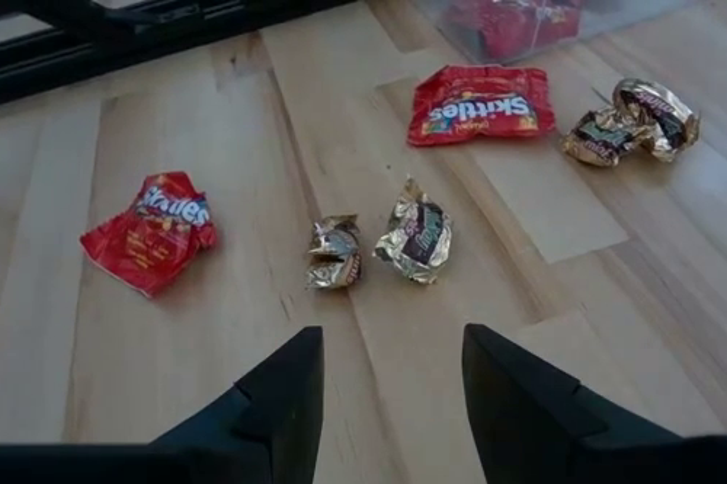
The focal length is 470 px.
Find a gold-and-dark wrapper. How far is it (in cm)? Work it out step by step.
Pixel: (412, 247)
Edges: (389, 219), (450, 247)
Size in the image = √((450 - 389)² + (247 - 219)²) = 67 px
Physical size ≈ 3.1 cm
Depth = focal length · physical size / size in the image = 470 · 3.1 / 67 = 21.7 cm
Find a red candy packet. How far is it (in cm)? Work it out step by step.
Pixel: (144, 246)
Edges: (110, 274), (200, 193)
Size in the image = √((200 - 110)² + (274 - 193)²) = 121 px
Physical size ≈ 6.5 cm
Depth = focal length · physical size / size in the image = 470 · 6.5 / 121 = 25.2 cm
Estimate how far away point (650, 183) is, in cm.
23.8
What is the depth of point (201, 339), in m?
0.224
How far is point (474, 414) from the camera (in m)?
0.093
